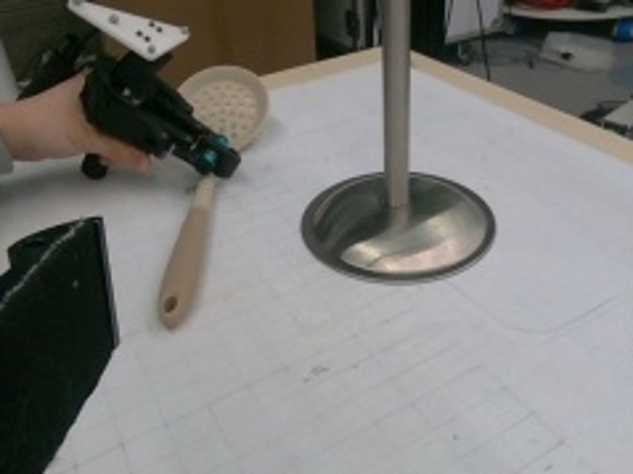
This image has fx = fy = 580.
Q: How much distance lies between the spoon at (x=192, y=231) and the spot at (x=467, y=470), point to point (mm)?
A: 249 mm.
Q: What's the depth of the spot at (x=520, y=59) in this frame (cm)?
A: 283.0 cm.
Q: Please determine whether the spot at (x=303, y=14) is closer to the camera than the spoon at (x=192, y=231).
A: No.
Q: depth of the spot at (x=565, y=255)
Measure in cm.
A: 39.9 cm.
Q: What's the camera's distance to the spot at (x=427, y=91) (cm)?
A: 65.3 cm.
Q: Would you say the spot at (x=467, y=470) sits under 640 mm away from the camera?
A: Yes.
